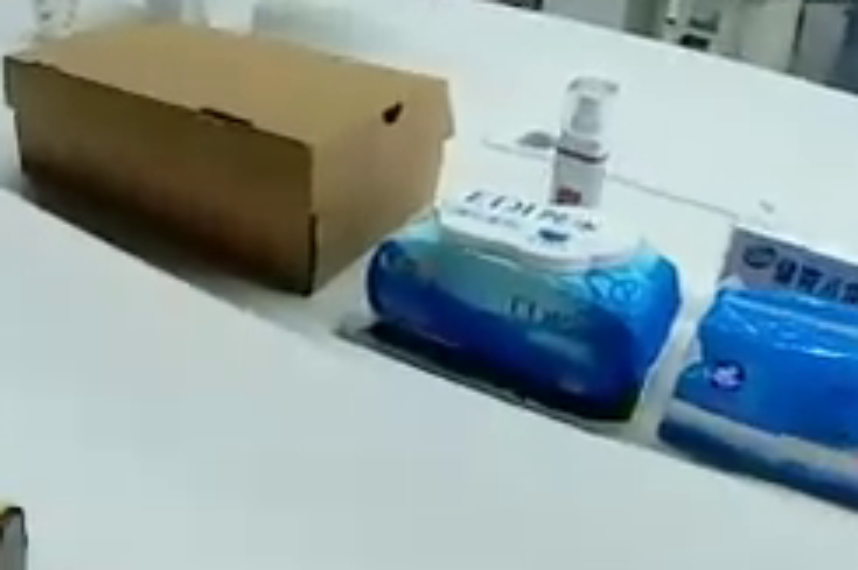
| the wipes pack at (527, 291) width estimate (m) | 0.09 |
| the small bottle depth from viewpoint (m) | 0.42 |
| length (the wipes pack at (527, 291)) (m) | 0.14 |
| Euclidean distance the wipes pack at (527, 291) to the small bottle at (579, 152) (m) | 0.11 |
